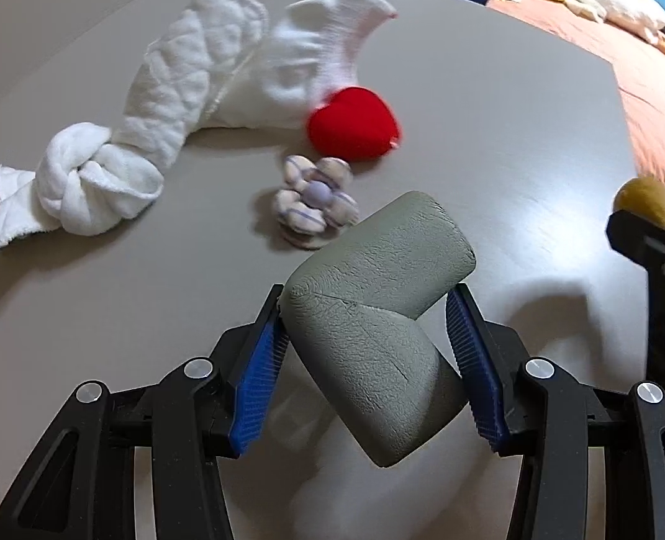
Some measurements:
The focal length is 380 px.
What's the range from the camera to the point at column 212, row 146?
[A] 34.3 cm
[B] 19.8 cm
B
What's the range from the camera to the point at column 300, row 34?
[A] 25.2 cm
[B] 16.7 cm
B
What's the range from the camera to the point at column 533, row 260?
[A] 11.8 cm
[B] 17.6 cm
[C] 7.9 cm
B
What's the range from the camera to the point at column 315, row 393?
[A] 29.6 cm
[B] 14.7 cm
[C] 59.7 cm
B
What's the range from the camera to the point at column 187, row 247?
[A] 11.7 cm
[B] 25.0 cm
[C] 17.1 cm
C
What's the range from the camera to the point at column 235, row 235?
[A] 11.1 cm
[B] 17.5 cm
B
